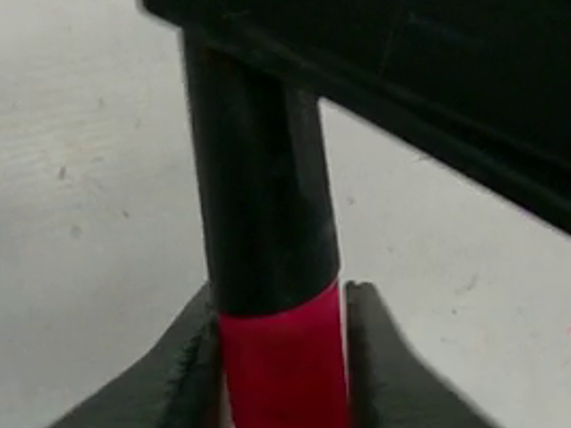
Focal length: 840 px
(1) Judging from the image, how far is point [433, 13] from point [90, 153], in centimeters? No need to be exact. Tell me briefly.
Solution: Point [90, 153] lies at a distance from point [433, 13] of about 20 centimeters.
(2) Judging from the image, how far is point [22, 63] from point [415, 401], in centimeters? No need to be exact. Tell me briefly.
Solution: Point [415, 401] lies at a distance from point [22, 63] of about 21 centimeters.
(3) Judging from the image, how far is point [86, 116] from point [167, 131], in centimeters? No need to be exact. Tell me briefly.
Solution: Point [167, 131] lies at a distance from point [86, 116] of about 3 centimeters.
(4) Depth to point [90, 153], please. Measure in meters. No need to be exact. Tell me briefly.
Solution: In this image, the depth of point [90, 153] is roughly 0.27 meters.
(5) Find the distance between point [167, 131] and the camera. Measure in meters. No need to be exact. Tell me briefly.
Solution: The range from the camera to point [167, 131] is 0.29 meters.
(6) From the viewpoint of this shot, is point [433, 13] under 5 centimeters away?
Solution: no
